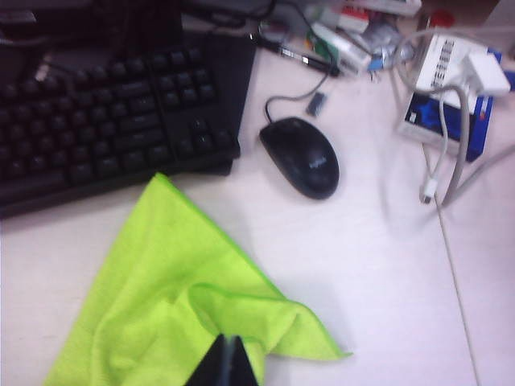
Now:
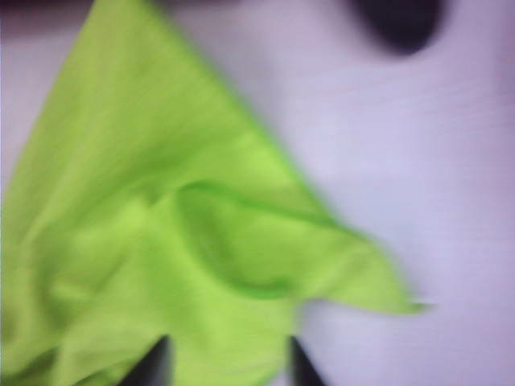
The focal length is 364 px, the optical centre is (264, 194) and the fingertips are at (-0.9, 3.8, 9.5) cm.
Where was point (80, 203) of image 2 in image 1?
[131, 303]
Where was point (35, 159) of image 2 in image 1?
[105, 280]
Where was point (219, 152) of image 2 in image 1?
[214, 264]
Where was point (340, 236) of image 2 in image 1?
[286, 304]
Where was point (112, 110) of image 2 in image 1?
[153, 245]
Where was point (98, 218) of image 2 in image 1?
[141, 313]
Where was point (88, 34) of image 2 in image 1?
[141, 204]
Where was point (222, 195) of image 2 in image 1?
[217, 290]
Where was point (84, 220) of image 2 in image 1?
[132, 315]
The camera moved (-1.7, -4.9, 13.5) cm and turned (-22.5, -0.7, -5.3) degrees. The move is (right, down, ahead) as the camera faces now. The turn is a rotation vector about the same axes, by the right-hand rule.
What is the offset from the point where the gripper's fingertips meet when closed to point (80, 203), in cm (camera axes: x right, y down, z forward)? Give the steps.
Same point in image 1: (131, 303)
Lens distortion: small
Without the rotation = (131, 303) rotated by (22.5, 0.7, 5.3) degrees = (137, 145)
Shift in y = 145 - 203 = -58 px
Pixels from centre = 145 - 194 = -49 px
Depth = (focal length × move down - pixels from centre × move ahead) / shift = (364 × (-4.9) - (-49) × 13.5) / (-58) = (-1783.6 - (-661.5)) / (-58) = -1122.1 / (-58) = 19.3 cm
Right of the camera = (x - centre x) × depth / focal length = (80 - 264) × 19.3 / 364 = -9.8 cm
Down from the camera = (y - centre y) × depth / focal length = (203 - 194) × 19.3 / 364 = 0.5 cm
From the fingertips = (right, down, depth) - fingertips = (-9.8, 0.5, 19.3) - (-0.9, 3.8, 9.5) = (-8.9, -3.3, 9.8) cm
Between the fingers? no
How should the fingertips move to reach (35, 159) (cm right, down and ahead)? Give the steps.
Same point in image 1: (105, 280)
Lens distortion: small
Without the rotation = (105, 280) rotated by (22.5, 0.7, 5.3) degrees = (111, 120)
Shift in x = 111 - 35 = 76 px
Pixels from centre = 111 - 264 = -153 px
Depth = (focal length × move right - pixels from centre × move ahead) / shift = (364 × (-1.7) - (-153) × 13.5) / 76 = (-618.8 - (-2065.5)) / 76 = 1446.7 / 76 = 19.0 cm
Right of the camera = (x - centre x) × depth / focal length = (35 - 264) × 19.0 / 364 = -12.0 cm
Down from the camera = (y - centre y) × depth / focal length = (159 - 194) × 19.0 / 364 = -1.8 cm
From the fingertips = (right, down, depth) - fingertips = (-12.0, -1.8, 19.0) - (-0.9, 3.8, 9.5) = (-11.1, -5.6, 9.5) cm
Between the fingers? no
